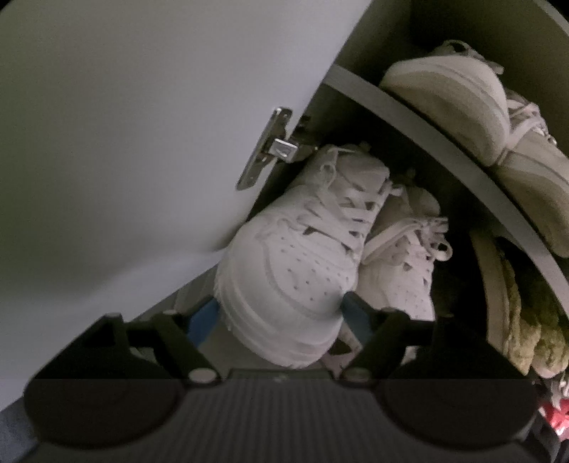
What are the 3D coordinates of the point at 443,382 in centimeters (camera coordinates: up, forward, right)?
(-3.6, 5.0, 4.1)

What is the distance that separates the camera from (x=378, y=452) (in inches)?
1.36

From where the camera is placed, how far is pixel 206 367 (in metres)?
0.066

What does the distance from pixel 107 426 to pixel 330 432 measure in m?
0.046

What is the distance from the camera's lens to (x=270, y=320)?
0.490 feet

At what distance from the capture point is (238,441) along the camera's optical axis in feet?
0.129

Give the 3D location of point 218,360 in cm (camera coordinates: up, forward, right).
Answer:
(-16.8, 33.3, -8.8)

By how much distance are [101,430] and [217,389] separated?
0.030m

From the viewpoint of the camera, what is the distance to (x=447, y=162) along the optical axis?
145 mm

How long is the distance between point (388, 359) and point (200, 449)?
0.188ft

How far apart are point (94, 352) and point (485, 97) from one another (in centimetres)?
20.0

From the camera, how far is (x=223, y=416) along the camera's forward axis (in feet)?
0.149

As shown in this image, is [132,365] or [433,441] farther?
[132,365]

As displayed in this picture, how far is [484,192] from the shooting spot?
140 mm

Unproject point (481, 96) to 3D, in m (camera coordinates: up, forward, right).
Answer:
(0.075, 0.093, 0.105)

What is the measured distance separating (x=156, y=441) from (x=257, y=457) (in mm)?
20

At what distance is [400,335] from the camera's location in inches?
3.22

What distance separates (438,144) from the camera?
14.3 centimetres
